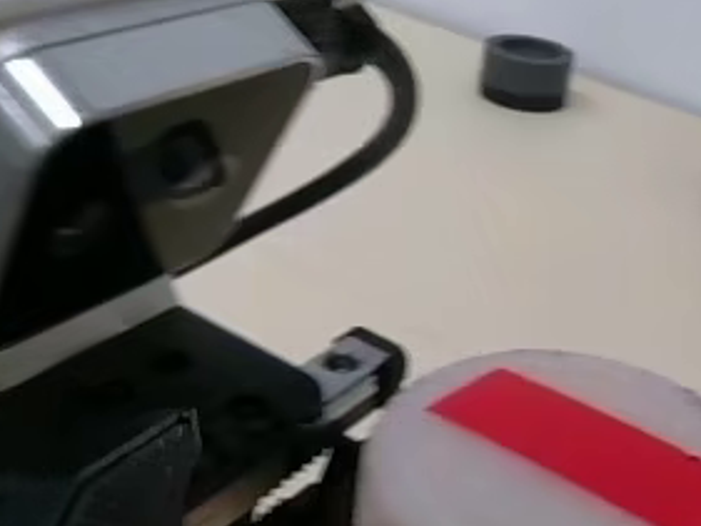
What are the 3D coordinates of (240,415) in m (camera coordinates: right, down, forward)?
(-0.017, 0.024, 0.153)

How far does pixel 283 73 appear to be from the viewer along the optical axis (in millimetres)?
123

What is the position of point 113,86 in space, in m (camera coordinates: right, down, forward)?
(-0.024, -0.018, 0.106)

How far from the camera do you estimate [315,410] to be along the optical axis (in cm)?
15.7

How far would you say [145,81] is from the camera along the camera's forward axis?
0.109m

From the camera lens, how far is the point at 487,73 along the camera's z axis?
2.253ft

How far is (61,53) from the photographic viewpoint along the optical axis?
0.344 feet

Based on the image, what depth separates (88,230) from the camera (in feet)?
0.403

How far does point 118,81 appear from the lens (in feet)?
0.350

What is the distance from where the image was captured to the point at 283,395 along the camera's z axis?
156mm

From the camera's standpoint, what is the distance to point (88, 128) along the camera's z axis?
103 millimetres
